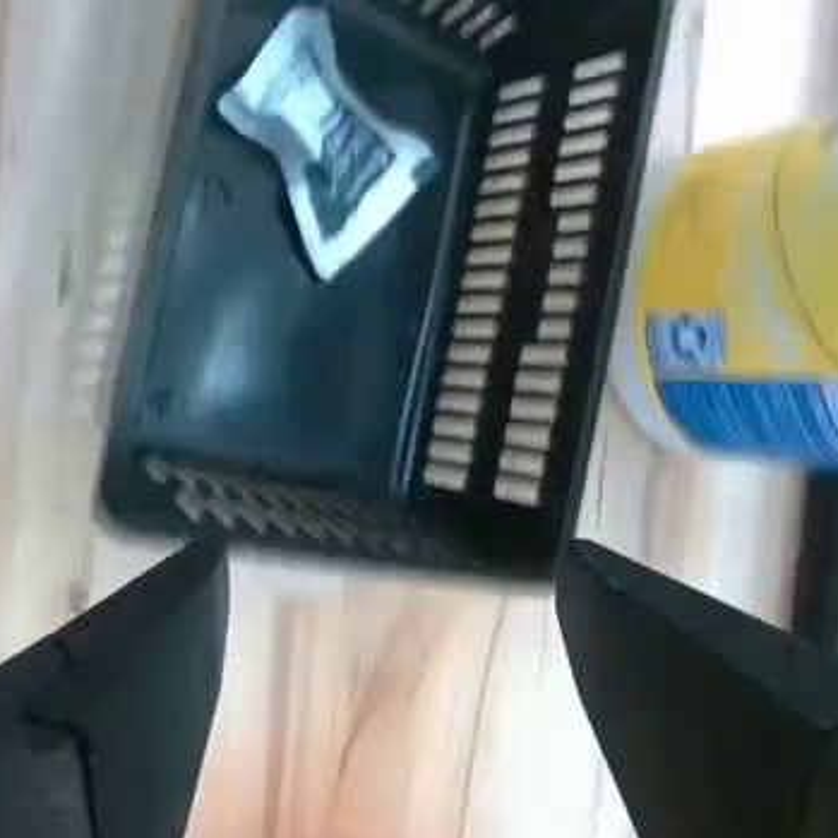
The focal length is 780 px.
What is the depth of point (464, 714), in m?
0.244
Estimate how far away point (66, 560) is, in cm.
18.1
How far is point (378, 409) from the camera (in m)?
0.217
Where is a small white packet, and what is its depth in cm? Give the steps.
Pixel: (358, 164)
Edge pixels: (255, 59), (384, 224)
Size in the image = sqrt((384 - 255)^2 + (224 - 59)^2) = 209 px
Real size ≈ 5.2 cm
Depth = focal length * real size / size in the image = 780 * 5.2 / 209 = 19.4 cm
